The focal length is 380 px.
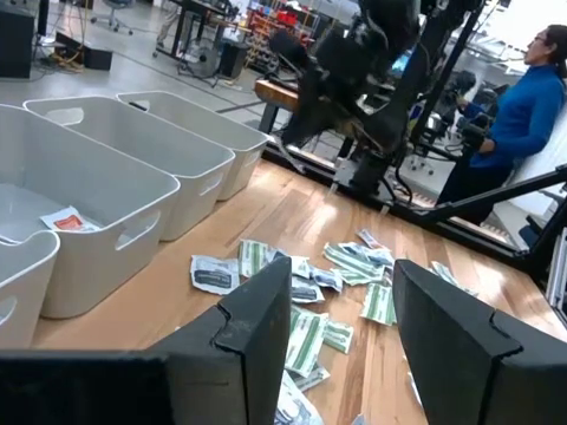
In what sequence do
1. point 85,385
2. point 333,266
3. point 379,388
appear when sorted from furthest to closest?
point 333,266
point 379,388
point 85,385

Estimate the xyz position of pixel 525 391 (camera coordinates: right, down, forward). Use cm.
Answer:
(3.3, 2.4, 4.9)

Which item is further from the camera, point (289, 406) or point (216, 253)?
point (216, 253)

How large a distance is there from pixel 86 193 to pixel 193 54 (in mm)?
3888

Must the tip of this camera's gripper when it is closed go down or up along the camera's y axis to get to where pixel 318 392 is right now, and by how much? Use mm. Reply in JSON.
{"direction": "down", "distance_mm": 122}

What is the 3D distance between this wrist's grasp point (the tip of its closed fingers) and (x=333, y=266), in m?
0.38

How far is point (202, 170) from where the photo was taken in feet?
1.63

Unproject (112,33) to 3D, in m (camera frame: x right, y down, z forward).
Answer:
(-1.800, -1.896, 4.194)

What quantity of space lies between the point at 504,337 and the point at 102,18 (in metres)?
5.19

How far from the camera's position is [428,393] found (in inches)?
3.20

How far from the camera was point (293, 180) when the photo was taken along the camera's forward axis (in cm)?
72.0

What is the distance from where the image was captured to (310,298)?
40.2 cm

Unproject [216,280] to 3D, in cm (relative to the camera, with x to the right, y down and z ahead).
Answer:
(-6.5, 6.7, 38.1)

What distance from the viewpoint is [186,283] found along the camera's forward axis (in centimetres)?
36.6

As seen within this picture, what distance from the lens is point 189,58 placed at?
391.2cm

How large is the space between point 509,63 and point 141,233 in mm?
3330

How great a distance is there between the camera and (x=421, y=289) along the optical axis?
8.3 cm

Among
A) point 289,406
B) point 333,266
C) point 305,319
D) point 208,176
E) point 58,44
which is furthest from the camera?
point 58,44

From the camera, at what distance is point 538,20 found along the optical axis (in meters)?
2.87

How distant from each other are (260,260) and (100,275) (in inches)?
7.07

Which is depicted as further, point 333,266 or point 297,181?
point 297,181

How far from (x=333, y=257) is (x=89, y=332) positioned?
30.2cm

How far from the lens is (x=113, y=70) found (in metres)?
3.49

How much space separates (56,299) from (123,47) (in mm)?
4325

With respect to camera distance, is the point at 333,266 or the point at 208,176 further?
the point at 333,266

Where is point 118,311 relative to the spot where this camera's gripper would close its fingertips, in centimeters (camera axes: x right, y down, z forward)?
(-14.8, 5.8, 20.3)

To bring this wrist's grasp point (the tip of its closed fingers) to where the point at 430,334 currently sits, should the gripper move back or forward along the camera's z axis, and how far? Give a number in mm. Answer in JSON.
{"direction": "back", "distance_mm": 30}
